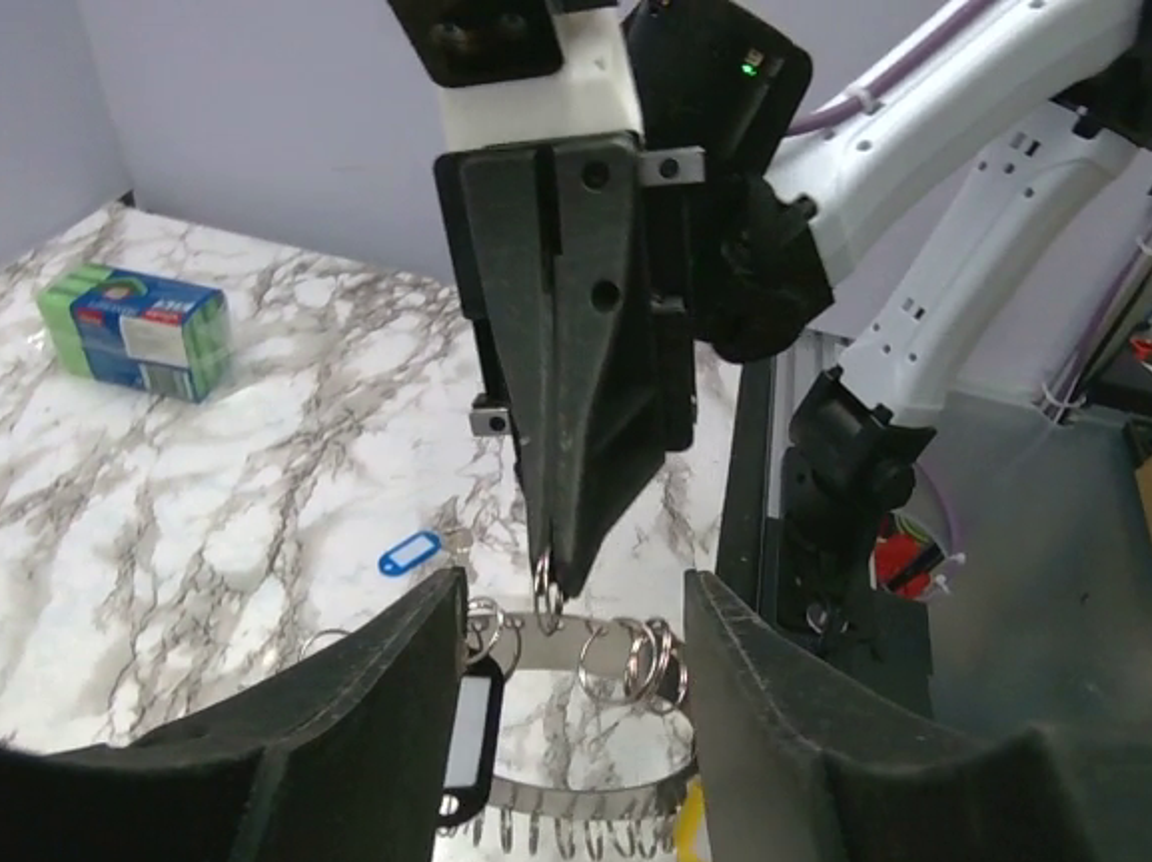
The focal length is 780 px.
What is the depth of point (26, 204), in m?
0.75
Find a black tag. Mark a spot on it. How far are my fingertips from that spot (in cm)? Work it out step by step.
Where the fingertips would meet: at (572, 587), depth ~ 14.9 cm
Black tag: at (474, 739), depth ~ 18.7 cm
Ahead = object depth - fingertip depth = 18.7 - 14.9 = 3.8 cm
Right of the fingertips ~ -2.5 cm
Down from the fingertips ~ 4.2 cm
Distance = sqrt(ahead**2 + right**2 + down**2) = sqrt(3.8**2 + (-2.5)**2 + 4.2**2) = 6.2 cm
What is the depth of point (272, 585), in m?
0.53
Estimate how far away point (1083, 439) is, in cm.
78.4
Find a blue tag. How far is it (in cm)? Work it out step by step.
Location: (422, 547)
Edge pixels: (382, 572), (436, 535)
Apparent size = sqrt((436 - 382)**2 + (572 - 535)**2) = 65 px
Actual size ~ 4.7 cm
Distance from the camera = focal length * actual size / apparent size = 780 * 4.7 / 65 = 56.4 cm
